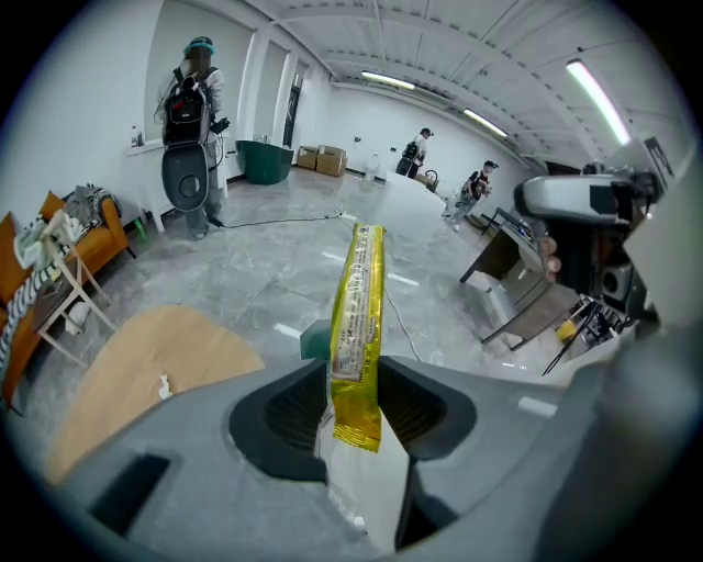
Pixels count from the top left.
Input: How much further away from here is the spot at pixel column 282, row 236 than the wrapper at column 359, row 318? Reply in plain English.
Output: 4.2 feet more distance.
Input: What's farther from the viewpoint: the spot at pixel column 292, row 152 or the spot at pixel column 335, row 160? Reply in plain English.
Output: I think the spot at pixel column 335, row 160.
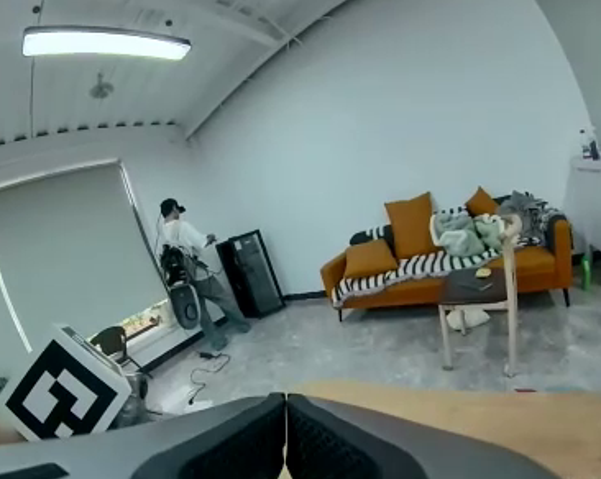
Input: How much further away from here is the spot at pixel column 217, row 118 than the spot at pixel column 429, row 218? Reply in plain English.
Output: 3.8 feet more distance.
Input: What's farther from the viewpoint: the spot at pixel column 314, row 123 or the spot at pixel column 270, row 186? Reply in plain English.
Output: I think the spot at pixel column 270, row 186.
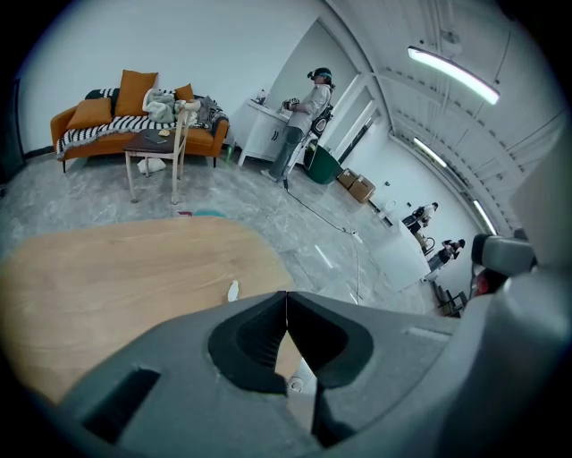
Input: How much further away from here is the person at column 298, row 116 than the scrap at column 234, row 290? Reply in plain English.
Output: 3.2 feet more distance.
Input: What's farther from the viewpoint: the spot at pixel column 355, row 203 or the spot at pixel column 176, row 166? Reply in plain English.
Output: I think the spot at pixel column 355, row 203.
